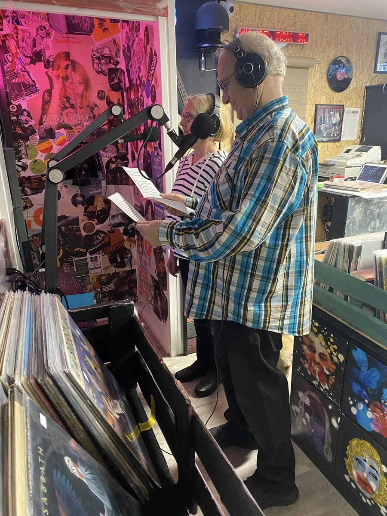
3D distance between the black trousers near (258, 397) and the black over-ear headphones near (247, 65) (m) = 1.08
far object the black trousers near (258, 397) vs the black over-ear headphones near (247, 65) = black trousers
